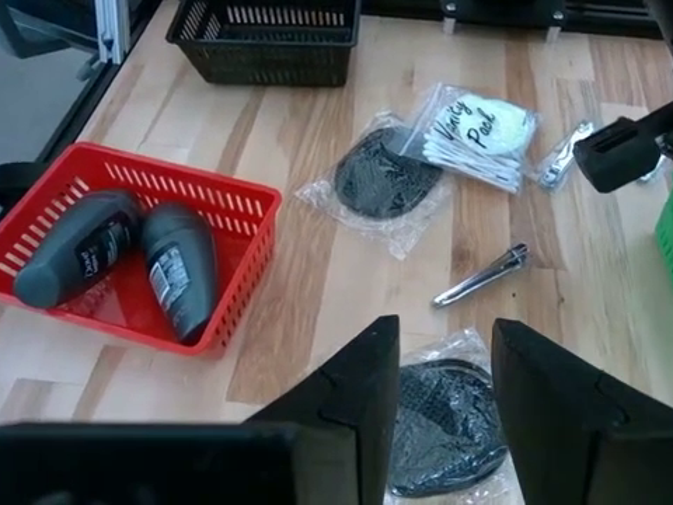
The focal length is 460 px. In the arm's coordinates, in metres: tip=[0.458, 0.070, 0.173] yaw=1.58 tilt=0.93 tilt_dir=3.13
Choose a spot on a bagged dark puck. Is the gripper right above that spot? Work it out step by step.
Bagged dark puck: at (445, 414)
Spot straight below the gripper: (413, 454)
Offset right in the image ≈ 0.018 m
Offset up in the image ≈ 0.022 m
Image right, in the arm's axes = (cos(yaw), sin(yaw)) = (cos(1.58), sin(1.58)) = (-0.009, 1.000)
Image up, in the arm's axes = (-sin(yaw), cos(yaw)) = (-1.000, -0.009)
Move = offset right × image right + offset up × image up = 0.018 × (-0.009, 1.000) + 0.022 × (-1.000, -0.009) = (-0.022, 0.018) m
Target = tip + move = (0.458, 0.070) + (-0.022, 0.018) = (0.436, 0.088) m
Length of the move = √((-0.022)² + 0.018²) = 0.028 m
Lined up (within 0.02 m)? 0.028 ≥ 0.02, so no
